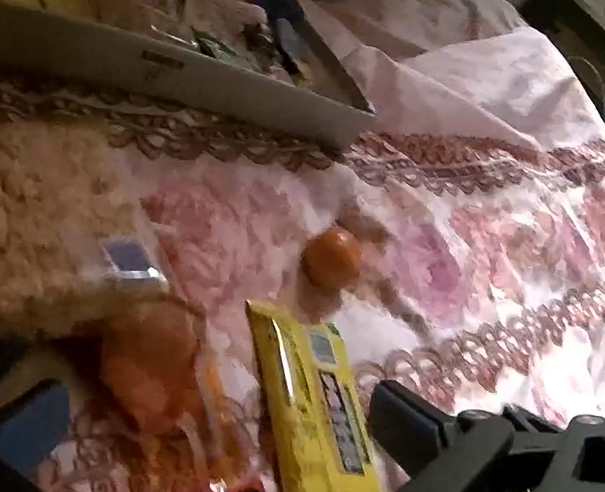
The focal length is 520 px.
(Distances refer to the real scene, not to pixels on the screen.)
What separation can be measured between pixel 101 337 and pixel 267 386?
0.259 feet

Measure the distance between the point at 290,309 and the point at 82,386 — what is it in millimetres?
125

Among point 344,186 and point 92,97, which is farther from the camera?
point 344,186

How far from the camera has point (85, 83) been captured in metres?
0.243

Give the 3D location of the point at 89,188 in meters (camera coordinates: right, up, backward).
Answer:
(-0.078, 0.022, -0.180)

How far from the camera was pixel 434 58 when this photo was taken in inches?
21.15

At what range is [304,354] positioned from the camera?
239mm

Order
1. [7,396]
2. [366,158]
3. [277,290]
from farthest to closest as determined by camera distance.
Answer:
[366,158] → [277,290] → [7,396]

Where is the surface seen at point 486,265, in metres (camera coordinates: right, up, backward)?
(0.167, -0.016, -0.450)

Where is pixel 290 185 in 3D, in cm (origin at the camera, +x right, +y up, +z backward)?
(-0.7, 3.6, -31.4)

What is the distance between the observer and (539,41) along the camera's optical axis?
66.9 cm

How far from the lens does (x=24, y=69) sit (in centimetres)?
21.3

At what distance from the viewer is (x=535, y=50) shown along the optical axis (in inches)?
25.56

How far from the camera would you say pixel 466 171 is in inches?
19.23

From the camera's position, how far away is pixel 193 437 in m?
0.176

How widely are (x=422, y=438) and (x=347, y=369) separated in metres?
0.144

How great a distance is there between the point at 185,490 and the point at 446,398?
0.194 metres

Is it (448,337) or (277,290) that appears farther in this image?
(448,337)

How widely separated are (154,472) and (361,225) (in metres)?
0.211

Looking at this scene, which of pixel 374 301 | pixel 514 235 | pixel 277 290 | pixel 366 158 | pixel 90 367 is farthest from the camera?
pixel 514 235

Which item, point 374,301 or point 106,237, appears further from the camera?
point 374,301

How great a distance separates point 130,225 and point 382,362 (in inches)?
6.44

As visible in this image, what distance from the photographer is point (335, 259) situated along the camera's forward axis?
11.20 inches
